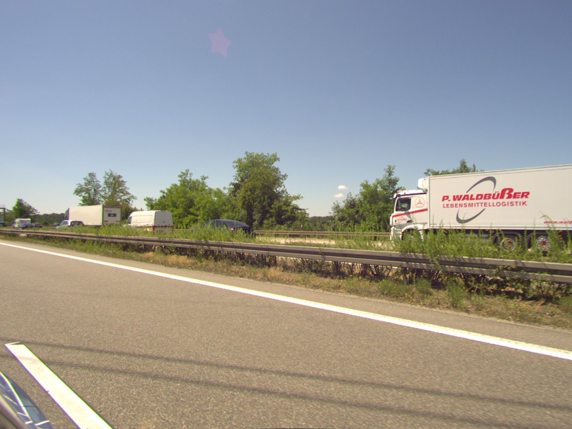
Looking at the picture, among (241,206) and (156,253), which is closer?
(156,253)

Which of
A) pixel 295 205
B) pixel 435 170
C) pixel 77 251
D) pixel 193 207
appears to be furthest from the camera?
pixel 193 207

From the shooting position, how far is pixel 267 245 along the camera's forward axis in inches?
394

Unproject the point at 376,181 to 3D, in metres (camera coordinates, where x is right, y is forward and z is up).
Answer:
(8.34, 32.65, 3.01)

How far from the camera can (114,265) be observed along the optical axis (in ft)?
38.6

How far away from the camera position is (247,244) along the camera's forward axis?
34.9 feet

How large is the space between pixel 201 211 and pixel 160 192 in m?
12.3

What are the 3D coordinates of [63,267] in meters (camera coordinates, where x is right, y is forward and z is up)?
(-6.92, 11.31, -1.61)

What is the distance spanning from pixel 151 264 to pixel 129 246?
4317 mm

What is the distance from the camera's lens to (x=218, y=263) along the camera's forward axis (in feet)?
37.5

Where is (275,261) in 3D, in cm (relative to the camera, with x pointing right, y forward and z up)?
(-31, 1032, -131)

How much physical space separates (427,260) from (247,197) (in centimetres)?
3776

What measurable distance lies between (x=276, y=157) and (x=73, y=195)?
54645 millimetres

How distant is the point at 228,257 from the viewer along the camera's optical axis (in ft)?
38.8

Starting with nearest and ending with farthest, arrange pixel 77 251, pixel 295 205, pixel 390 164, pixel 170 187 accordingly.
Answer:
pixel 77 251 → pixel 390 164 → pixel 295 205 → pixel 170 187

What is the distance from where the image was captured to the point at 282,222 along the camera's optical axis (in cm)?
4364

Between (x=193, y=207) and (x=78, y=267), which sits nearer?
(x=78, y=267)

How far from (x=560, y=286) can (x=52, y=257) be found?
1678 cm

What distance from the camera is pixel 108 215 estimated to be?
4778cm

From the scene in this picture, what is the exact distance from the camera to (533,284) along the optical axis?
583 cm

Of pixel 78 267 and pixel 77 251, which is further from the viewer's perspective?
pixel 77 251

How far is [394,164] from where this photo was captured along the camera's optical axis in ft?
105

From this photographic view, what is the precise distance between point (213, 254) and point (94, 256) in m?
6.33
